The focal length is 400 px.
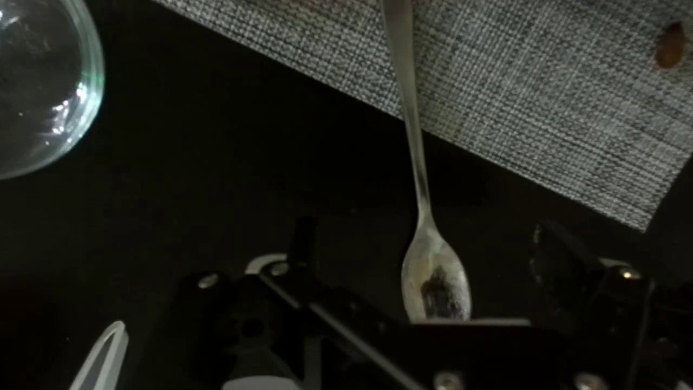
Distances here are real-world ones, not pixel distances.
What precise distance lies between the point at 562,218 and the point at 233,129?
0.17 metres

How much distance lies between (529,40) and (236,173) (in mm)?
147

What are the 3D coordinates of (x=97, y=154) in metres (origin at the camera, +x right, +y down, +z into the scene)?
(-0.117, -0.020, 0.185)

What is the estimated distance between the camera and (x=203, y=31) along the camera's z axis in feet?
0.57

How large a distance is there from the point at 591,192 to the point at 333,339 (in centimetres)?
17.0

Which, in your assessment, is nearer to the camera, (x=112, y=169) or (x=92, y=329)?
(x=112, y=169)

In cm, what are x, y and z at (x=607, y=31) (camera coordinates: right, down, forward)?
(11.6, -7.4, 17.8)

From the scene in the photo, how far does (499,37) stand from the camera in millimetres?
177

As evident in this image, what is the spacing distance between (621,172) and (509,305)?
87 millimetres

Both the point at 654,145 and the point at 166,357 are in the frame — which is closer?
the point at 166,357

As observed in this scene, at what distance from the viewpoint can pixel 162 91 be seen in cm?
17.9

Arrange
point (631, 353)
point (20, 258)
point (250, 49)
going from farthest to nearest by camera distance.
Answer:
point (20, 258)
point (250, 49)
point (631, 353)

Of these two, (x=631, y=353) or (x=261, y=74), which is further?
(x=261, y=74)

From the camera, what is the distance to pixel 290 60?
0.580ft

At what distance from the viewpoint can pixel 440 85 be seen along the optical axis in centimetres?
18.2

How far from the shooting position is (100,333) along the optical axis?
0.21m

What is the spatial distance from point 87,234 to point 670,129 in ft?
0.94

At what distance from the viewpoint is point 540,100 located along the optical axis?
0.609 feet

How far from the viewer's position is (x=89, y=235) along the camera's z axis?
0.643 ft

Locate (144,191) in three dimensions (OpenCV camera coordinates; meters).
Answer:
(-0.098, -0.002, 0.191)

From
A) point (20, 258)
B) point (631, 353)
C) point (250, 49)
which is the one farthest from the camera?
point (20, 258)

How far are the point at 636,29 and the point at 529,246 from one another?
110 millimetres

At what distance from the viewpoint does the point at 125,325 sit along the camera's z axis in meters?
0.21
